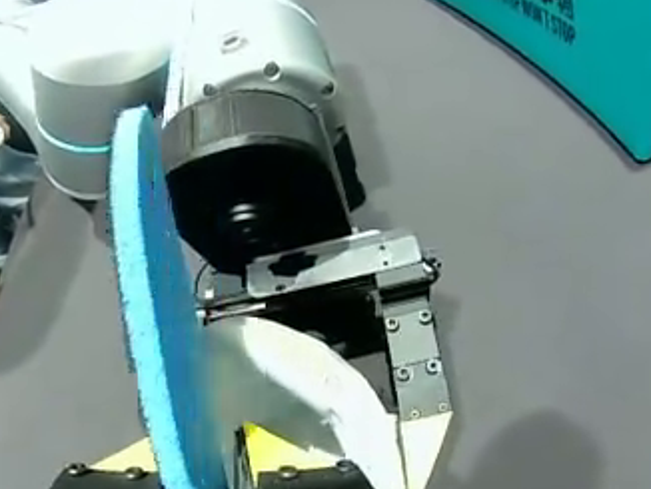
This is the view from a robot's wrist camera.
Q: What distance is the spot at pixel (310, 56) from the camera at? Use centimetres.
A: about 21.8 cm
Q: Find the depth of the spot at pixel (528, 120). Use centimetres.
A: about 29.6 cm
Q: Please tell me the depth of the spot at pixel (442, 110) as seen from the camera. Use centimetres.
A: about 33.1 cm
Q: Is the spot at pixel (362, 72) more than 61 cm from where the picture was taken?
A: no
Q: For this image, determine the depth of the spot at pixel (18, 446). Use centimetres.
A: about 23.6 cm
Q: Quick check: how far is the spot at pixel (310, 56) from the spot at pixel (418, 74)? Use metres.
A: about 0.191 m
